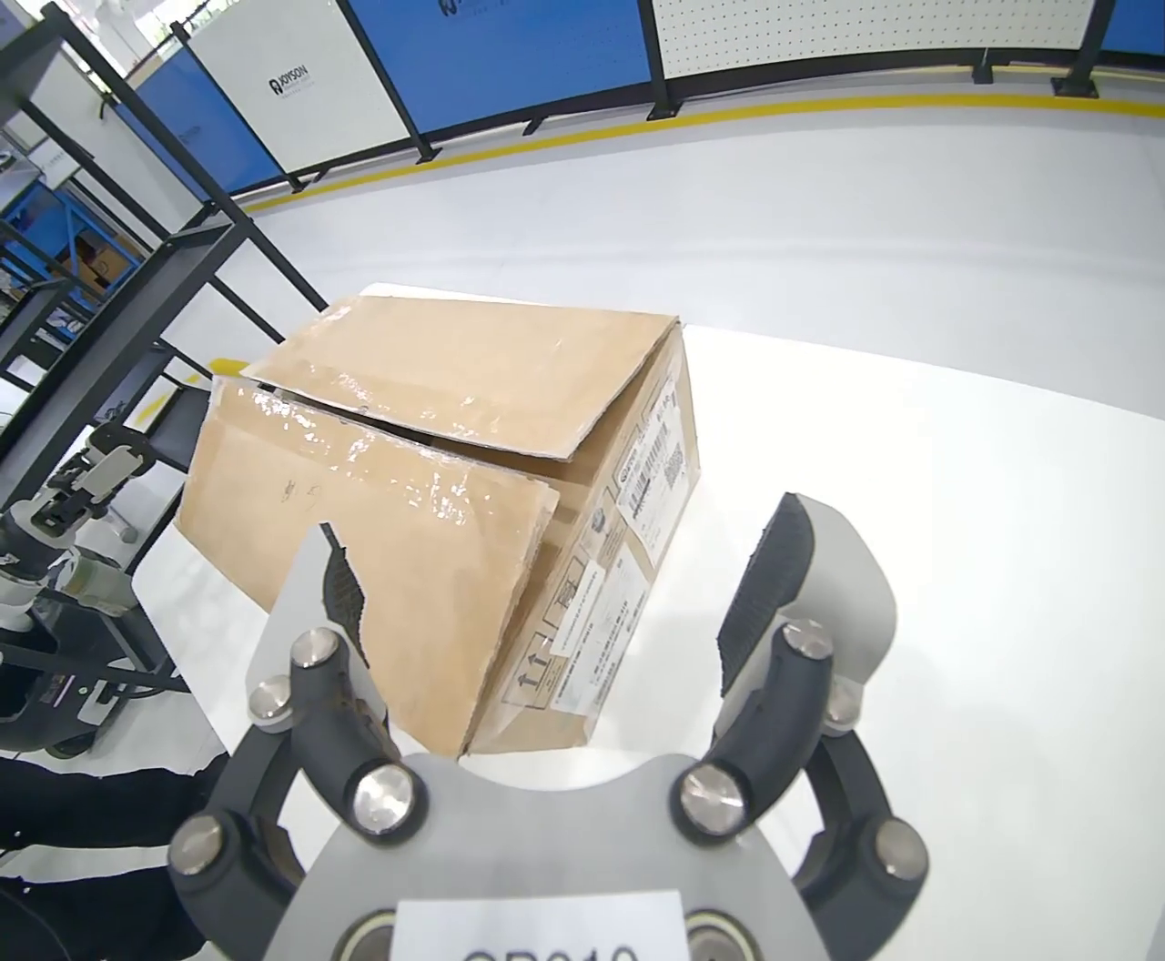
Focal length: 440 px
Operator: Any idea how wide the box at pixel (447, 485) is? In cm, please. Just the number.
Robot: 36.0
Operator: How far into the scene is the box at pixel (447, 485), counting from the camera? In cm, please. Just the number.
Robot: 20.5
